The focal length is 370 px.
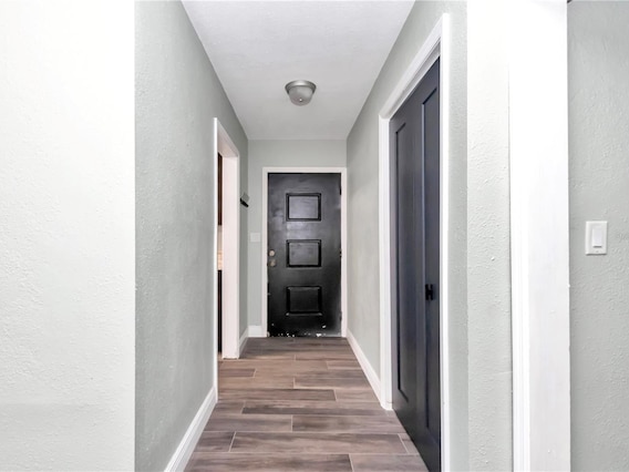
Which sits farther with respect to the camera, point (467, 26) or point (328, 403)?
point (328, 403)

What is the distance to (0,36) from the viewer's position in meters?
1.26

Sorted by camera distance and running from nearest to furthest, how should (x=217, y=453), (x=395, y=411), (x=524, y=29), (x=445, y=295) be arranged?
(x=524, y=29)
(x=445, y=295)
(x=217, y=453)
(x=395, y=411)

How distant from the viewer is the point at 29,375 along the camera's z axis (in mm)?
1267

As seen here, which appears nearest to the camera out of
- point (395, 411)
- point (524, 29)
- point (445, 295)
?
point (524, 29)

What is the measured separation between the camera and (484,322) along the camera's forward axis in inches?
49.5

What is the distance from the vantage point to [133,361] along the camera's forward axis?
129cm

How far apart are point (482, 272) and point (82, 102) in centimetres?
150

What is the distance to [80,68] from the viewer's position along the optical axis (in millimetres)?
1265

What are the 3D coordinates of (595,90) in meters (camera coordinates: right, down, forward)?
(0.94, -0.49, 1.28)

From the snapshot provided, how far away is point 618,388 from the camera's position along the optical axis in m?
1.28

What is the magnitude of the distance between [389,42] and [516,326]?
1.70 m

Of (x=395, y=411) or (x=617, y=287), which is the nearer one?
(x=617, y=287)

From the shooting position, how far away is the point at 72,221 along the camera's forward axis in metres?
1.27

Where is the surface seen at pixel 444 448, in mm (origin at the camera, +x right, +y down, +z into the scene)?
(491, 803, 1422)

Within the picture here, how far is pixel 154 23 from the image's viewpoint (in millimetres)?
1446

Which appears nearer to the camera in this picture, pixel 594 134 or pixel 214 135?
pixel 594 134

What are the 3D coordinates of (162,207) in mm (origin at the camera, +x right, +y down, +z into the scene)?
(-644, -119, 1537)

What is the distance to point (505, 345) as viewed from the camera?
1.25 metres

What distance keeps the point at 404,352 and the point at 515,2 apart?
1.74m

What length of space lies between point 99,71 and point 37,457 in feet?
4.53

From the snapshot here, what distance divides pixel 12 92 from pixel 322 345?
10.9 feet

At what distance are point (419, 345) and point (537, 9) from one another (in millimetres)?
1480
